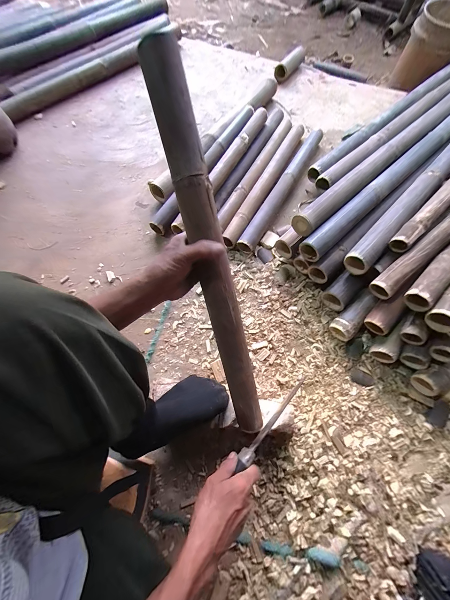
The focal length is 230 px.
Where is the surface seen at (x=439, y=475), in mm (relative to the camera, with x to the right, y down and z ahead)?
(464, 379, 493)

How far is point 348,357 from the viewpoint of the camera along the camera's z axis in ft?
1.965

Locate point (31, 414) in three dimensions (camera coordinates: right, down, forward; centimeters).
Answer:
(-12.9, 7.6, 15.2)

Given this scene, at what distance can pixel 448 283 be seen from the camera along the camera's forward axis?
1.647 ft

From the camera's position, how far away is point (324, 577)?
434 millimetres

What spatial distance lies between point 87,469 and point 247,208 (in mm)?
758

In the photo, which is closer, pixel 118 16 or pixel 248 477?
pixel 248 477

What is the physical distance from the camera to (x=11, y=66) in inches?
36.61

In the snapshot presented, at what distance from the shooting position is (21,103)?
93.9 centimetres

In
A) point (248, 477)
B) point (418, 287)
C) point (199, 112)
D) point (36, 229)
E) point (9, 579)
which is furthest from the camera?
point (199, 112)

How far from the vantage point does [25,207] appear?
32.47 inches

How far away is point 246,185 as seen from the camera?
2.616 ft

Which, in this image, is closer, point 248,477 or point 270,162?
point 248,477

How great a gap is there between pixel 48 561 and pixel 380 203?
97.0cm

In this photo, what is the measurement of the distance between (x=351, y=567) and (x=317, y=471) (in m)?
0.155

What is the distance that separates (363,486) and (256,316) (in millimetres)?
441

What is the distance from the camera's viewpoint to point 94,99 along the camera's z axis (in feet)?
3.353

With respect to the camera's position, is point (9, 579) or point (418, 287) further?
point (418, 287)

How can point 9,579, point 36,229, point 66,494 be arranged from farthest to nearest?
point 36,229
point 66,494
point 9,579

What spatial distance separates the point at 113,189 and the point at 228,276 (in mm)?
738

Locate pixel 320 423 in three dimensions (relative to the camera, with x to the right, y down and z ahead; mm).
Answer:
(226, 292, 542)

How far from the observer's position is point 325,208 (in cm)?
60.8

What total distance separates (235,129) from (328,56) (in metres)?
1.430
